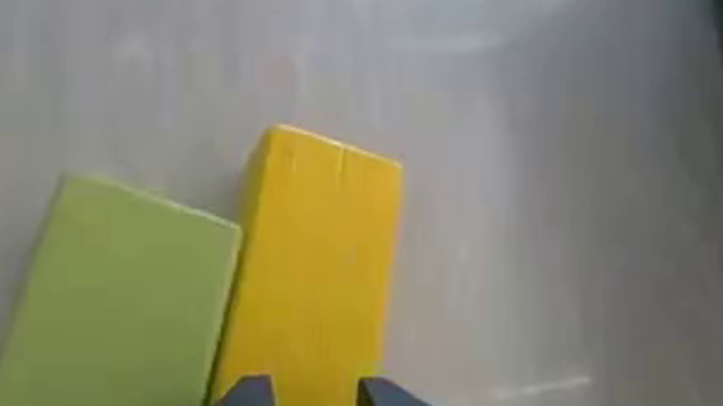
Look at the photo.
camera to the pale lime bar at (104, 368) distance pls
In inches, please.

The depth is 4.1 inches.

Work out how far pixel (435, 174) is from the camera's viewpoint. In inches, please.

6.4 inches.

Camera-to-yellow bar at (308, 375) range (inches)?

Maybe 4.6 inches.

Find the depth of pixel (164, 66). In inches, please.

Approximately 5.8 inches.

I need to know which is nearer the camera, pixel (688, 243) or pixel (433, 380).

It looks like pixel (433, 380) is nearer.

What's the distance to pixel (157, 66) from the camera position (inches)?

Estimated at 5.8 inches.

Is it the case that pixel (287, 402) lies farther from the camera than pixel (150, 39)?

No.

